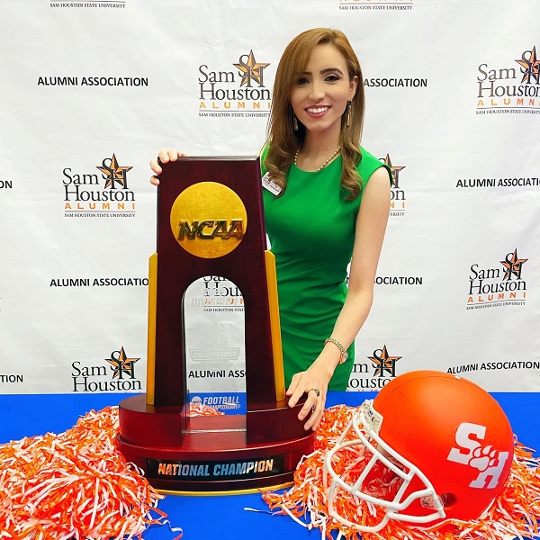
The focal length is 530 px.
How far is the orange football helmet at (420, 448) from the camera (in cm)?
81.9
